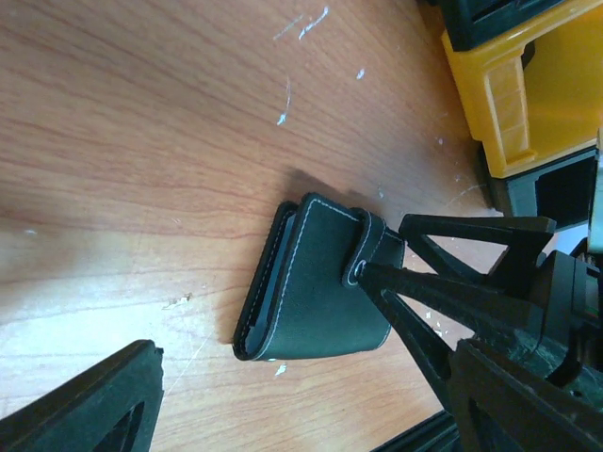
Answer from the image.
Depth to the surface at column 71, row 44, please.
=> about 3.8 inches
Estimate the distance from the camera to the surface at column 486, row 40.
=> about 7.0 inches
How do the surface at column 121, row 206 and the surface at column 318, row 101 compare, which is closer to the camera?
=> the surface at column 121, row 206
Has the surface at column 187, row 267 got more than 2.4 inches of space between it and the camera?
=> yes
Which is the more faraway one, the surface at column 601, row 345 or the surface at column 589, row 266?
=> the surface at column 589, row 266
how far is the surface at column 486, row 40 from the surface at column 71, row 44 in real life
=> about 7.0 inches
